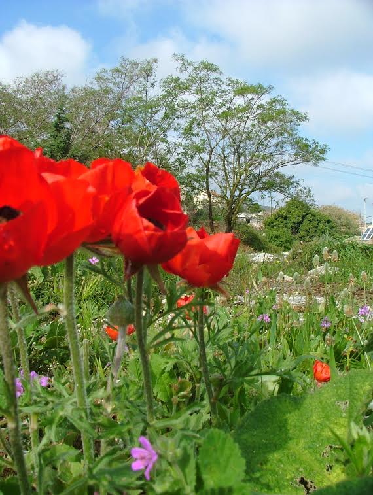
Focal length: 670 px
sensor-to-pixel 302,423 distance (cm): 49
the seed pod @ 121,312 distance from lens (cm): 44
line length the red poppy flower @ 68,217 to the seed pod @ 121,312 (cm): 10
deeper object, the green flower stem @ 77,354 vs the red poppy flower @ 68,217: green flower stem
pixel 8,212 distance from lens (cm): 37
true distance pixel 38,252 to pixel 8,212 (cm): 4
pixel 137,246 range from camera (cm): 38
pixel 38,252 depth from viewpoint (cm): 35
